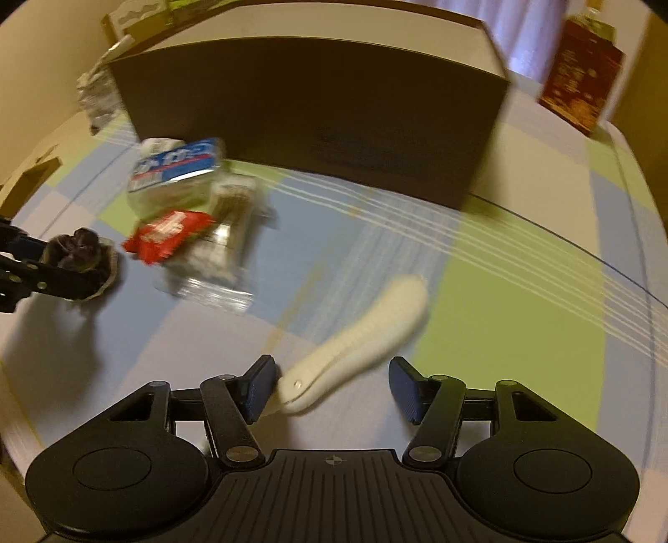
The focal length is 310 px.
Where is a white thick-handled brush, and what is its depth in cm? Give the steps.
Location: (363, 334)
Edge pixels: (340, 331), (371, 367)
Apparent size = √((371 - 340)² + (367 - 331)²) = 48 px
Physical size ≈ 2.4 cm
Depth = focal length × physical size / apparent size = 310 × 2.4 / 48 = 15.5 cm
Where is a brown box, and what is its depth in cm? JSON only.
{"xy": [313, 109], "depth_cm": 19.2}
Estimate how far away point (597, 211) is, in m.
0.240
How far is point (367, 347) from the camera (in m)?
0.145
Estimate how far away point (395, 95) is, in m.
0.165
